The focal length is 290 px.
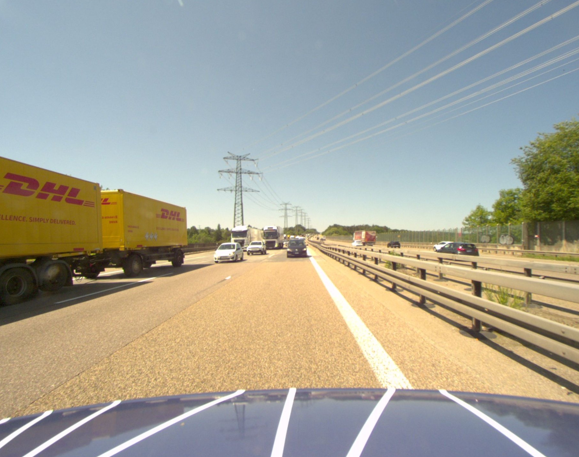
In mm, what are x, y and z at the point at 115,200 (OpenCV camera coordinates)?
(-8089, -1257, 13706)

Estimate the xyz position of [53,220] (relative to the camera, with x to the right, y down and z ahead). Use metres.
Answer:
(-7.49, -0.23, 9.40)

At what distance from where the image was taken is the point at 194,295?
9.16m

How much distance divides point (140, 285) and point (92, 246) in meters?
2.25

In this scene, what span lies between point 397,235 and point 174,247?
213 feet

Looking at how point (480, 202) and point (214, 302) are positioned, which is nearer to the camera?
point (214, 302)

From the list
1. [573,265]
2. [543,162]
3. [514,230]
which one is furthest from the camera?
[514,230]

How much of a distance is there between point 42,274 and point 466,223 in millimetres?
53304

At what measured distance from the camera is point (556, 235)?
3013 cm

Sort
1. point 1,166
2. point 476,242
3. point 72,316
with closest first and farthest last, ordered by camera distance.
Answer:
point 72,316
point 1,166
point 476,242

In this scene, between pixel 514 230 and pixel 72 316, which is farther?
pixel 514 230

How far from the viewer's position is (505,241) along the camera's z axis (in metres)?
34.4

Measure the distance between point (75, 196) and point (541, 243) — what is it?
40599mm

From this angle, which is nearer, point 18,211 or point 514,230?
point 18,211

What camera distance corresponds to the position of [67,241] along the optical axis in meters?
9.90

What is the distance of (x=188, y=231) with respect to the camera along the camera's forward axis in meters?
20.5

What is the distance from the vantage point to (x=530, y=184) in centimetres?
3136

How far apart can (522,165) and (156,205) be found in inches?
1470

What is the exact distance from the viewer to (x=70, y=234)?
1004 cm

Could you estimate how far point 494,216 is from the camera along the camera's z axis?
3933 cm

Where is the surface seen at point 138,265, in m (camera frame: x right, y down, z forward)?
(-7.38, 1.82, 14.24)

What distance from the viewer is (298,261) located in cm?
2118

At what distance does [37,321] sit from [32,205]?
396 centimetres
